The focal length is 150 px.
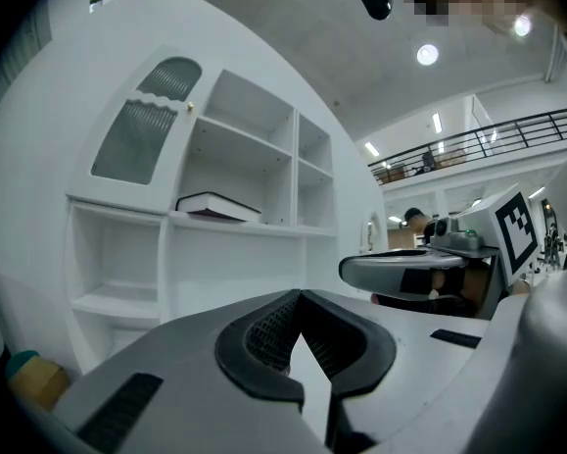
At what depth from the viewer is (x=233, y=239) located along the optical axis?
0.66 metres

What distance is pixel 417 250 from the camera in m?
0.13

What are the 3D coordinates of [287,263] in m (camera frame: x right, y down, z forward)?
(0.021, 0.203, 0.815)

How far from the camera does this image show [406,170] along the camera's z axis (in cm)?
315.0

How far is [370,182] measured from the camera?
172.7 centimetres

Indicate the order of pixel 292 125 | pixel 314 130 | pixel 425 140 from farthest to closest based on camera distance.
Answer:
pixel 425 140
pixel 314 130
pixel 292 125

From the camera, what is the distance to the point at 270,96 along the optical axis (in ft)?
1.85

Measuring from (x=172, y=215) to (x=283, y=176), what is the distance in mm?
447

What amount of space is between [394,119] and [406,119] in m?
0.61

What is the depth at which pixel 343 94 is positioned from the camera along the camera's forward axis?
3499mm

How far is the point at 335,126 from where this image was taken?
138.2 cm

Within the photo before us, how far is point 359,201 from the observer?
1430 millimetres

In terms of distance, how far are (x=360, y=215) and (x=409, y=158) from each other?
146.14 inches

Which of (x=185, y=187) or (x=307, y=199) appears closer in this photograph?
(x=185, y=187)

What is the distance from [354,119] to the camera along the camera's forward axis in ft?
12.82

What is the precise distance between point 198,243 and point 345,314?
0.63 metres

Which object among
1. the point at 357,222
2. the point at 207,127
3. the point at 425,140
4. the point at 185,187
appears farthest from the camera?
the point at 425,140

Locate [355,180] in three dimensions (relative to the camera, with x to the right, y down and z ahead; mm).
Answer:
(786, -500, 1451)

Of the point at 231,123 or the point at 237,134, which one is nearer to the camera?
the point at 237,134

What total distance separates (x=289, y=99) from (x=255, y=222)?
1.15 m

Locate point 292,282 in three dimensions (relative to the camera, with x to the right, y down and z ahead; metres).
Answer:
(0.048, 0.320, 0.822)

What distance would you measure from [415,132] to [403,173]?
6.548ft

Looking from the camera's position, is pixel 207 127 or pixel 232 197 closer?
pixel 207 127
